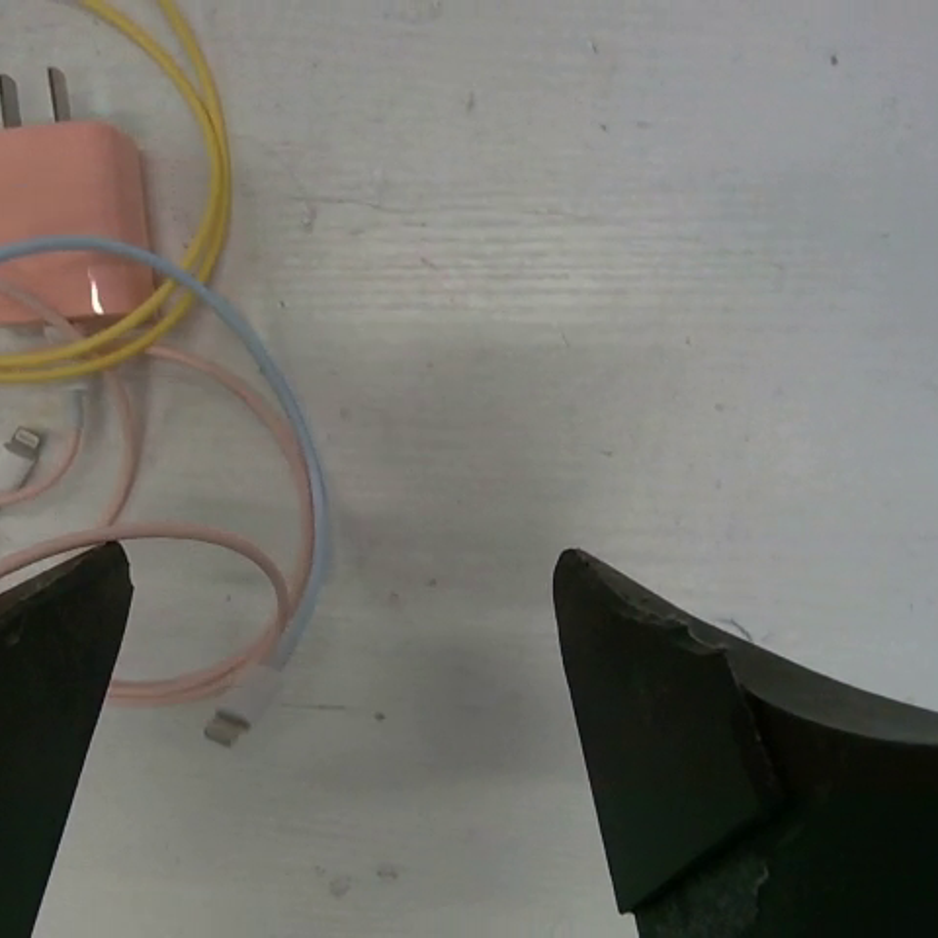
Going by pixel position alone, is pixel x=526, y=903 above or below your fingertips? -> below
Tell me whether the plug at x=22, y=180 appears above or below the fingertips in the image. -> above
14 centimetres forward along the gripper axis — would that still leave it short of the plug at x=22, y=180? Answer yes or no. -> no
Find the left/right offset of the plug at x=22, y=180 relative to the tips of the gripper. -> left: 72 millimetres
